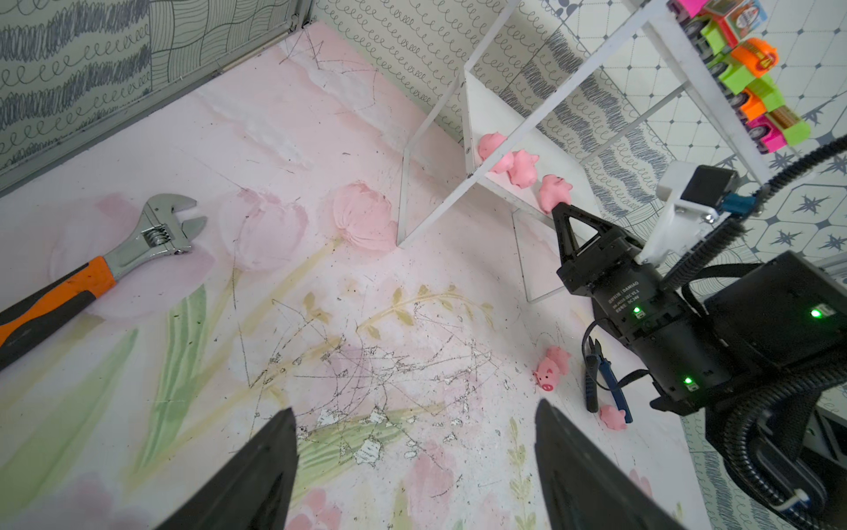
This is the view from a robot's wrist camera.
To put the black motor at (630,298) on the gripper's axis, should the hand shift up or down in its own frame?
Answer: Move the gripper down.
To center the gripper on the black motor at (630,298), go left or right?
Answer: Easy: right.
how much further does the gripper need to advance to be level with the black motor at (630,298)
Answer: 15.7 centimetres ahead.
